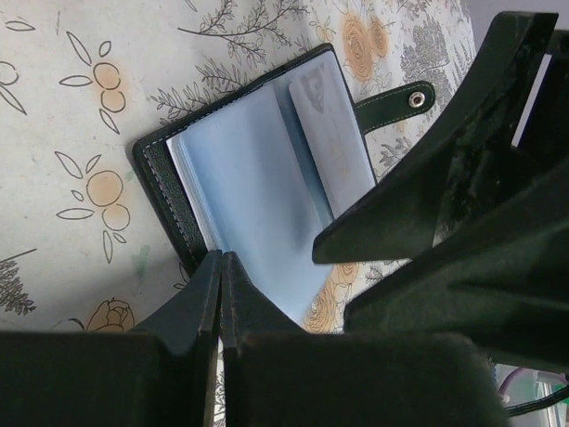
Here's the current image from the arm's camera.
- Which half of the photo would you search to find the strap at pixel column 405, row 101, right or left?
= right
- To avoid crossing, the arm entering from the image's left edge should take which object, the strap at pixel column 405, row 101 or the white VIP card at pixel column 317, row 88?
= the white VIP card
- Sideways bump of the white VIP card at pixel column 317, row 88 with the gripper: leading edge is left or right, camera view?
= right
